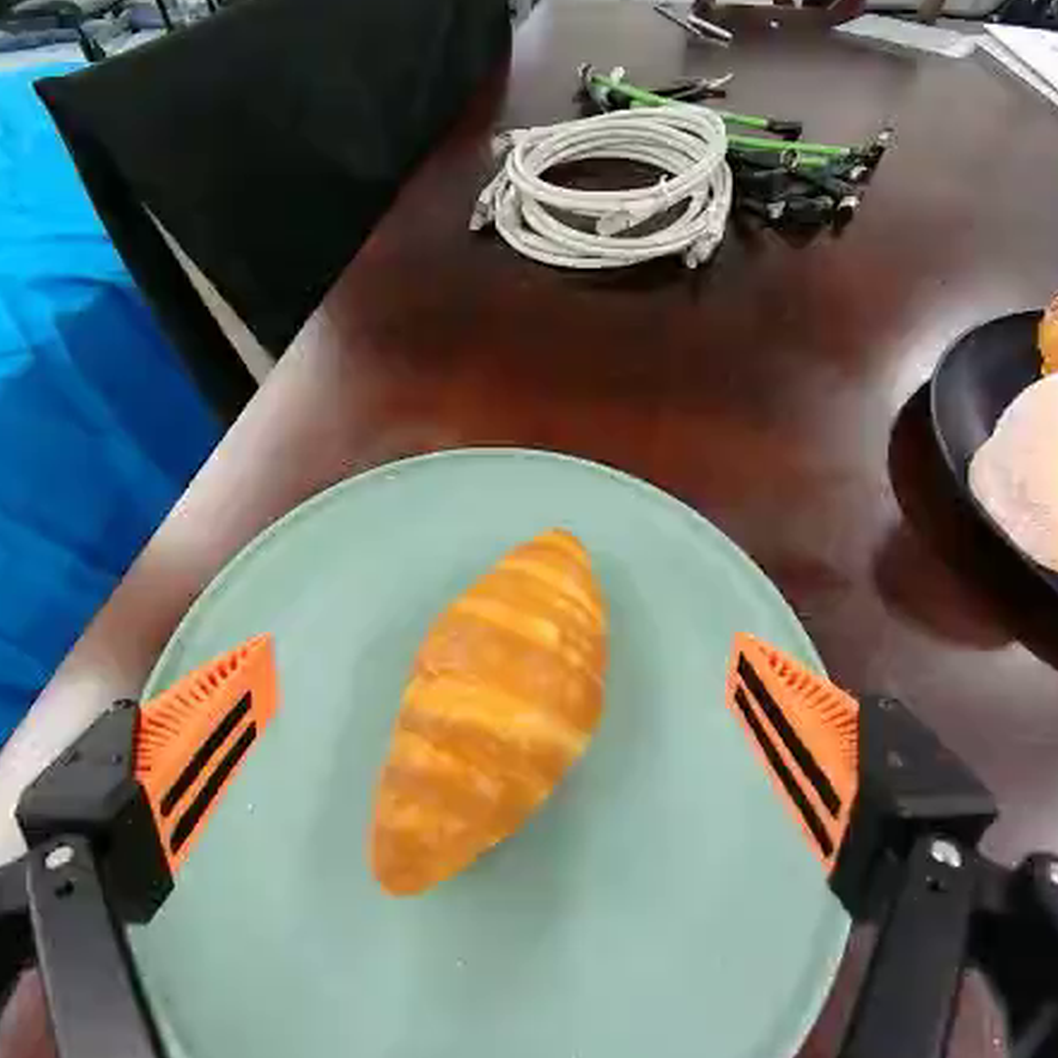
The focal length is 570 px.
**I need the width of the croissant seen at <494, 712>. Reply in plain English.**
6 cm or so.

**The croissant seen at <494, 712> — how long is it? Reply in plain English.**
Maybe 13 cm.

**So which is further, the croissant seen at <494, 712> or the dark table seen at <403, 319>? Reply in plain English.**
Probably the dark table.

